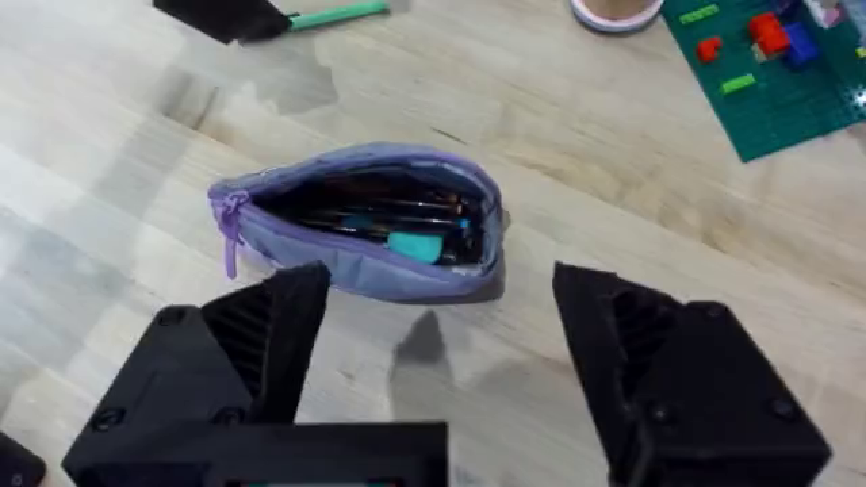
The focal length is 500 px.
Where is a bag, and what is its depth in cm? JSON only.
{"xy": [374, 272], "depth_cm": 31.5}
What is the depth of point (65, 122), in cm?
46.2
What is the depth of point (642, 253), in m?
0.382
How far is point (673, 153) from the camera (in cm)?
39.8
